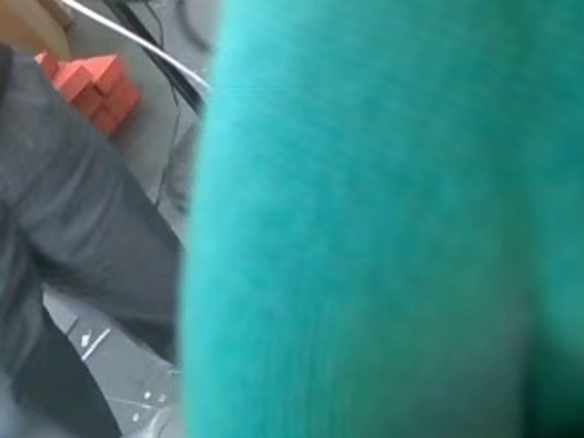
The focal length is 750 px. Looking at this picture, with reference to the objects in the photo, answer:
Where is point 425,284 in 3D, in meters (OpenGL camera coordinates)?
(0.010, -0.005, -0.055)

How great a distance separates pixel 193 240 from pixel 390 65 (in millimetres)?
21

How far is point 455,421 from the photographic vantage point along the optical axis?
0.059m

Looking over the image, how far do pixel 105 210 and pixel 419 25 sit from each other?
0.799 m

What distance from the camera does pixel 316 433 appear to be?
5.8cm

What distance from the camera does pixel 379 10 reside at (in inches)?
2.04

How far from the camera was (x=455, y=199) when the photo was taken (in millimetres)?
54

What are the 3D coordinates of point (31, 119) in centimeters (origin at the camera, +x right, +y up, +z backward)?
(-25.0, 9.7, -73.5)

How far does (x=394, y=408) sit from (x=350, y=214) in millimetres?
16

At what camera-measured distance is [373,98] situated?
0.053 m

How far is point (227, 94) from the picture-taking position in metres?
0.056

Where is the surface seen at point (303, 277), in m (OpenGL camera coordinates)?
(0.001, -0.004, -0.055)

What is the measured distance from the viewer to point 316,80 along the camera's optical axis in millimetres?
53

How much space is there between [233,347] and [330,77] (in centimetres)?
2.2

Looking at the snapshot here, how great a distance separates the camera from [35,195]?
0.756 meters

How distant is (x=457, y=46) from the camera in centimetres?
5.2

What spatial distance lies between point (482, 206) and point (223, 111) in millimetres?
20
